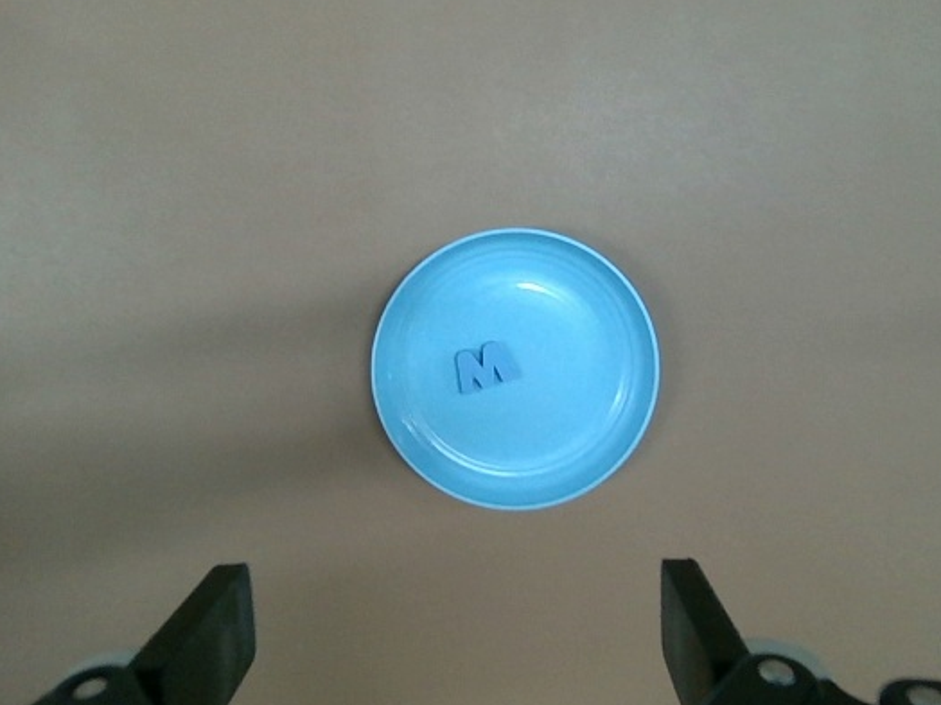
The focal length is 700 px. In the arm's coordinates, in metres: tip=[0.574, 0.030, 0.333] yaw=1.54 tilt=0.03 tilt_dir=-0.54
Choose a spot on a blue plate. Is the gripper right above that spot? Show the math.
Blue plate: pixel (519, 359)
Going straight down, the gripper lands at: (491, 337)
Gap right in the picture ≈ 0.020 m
Gap up in the picture ≈ -0.016 m
Picture right, in the arm's axes = (cos(yaw), sin(yaw)) = (cos(1.54), sin(1.54)) = (0.031, 1.000)
Picture up, in the arm's axes = (-sin(yaw), cos(yaw)) = (-1.000, 0.031)
Move = gap right × picture right + gap up × picture up = 0.020 × (0.031, 1.000) + (-0.016) × (-1.000, 0.031) = (0.017, 0.020) m
Goal = tip + move = (0.574, 0.030) + (0.017, 0.020) = (0.591, 0.050) m
Length of the move = √(0.017² + 0.020²) = 0.026 m
Lined up (within 0.02 m)? 0.026 ≥ 0.02, so no
